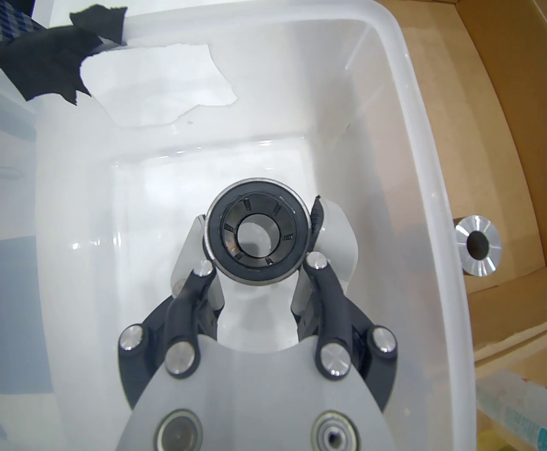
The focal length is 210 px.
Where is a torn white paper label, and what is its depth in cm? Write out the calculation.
Location: (162, 85)
Opposite edges: (94, 96), (221, 74)
Size in the image = √((221 - 94)² + (96 - 74)²) = 129 px
Physical size ≈ 7.0 cm
Depth = focal length · physical size / size in the image = 210 · 7.0 / 129 = 11.4 cm
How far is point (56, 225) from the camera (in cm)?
12.7
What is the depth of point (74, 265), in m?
0.139
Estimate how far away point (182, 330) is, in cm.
6.4
